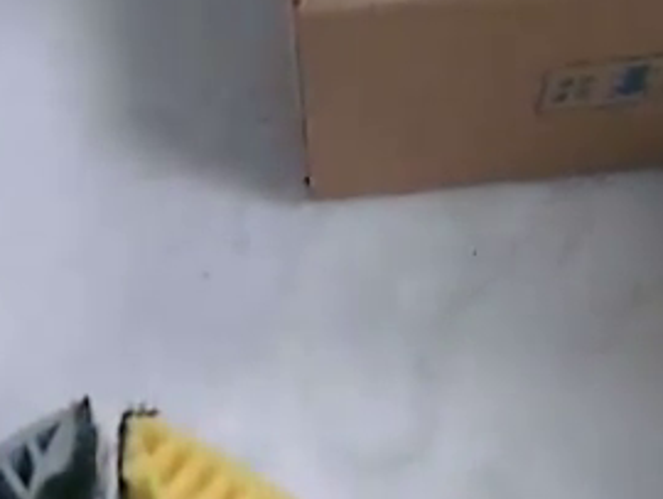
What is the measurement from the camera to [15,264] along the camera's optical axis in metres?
0.186

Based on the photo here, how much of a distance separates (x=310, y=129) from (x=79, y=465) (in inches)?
2.65

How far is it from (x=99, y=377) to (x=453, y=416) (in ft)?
0.183

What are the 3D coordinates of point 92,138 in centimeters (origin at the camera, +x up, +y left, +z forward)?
(2.0, 4.3, 19.6)

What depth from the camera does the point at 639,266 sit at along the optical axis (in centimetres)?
18.1

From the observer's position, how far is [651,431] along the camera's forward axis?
17.0 centimetres

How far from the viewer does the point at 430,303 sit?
0.590 feet

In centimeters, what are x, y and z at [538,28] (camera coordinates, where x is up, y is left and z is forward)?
(2.9, -2.7, 15.0)

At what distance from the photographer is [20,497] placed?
112 mm

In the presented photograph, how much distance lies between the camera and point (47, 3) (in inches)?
8.25

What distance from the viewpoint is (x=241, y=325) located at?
0.589ft

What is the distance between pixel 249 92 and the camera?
19.8 centimetres

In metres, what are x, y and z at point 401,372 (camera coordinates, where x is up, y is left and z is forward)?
(-0.019, -0.011, 0.175)

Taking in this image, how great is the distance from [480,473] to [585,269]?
37 mm

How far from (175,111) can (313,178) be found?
3.2 centimetres

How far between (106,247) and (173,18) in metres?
0.048

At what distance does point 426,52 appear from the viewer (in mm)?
153

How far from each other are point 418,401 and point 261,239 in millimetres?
37
